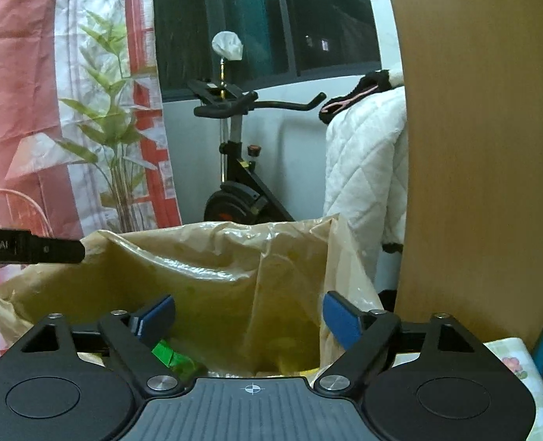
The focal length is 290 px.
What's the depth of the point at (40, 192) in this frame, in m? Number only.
0.725
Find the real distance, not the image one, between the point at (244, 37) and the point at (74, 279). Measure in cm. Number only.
173.4
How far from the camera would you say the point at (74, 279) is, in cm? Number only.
27.0
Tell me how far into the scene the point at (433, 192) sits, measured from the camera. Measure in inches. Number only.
16.7
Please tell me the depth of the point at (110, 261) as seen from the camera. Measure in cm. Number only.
32.5
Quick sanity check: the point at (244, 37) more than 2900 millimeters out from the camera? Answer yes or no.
no
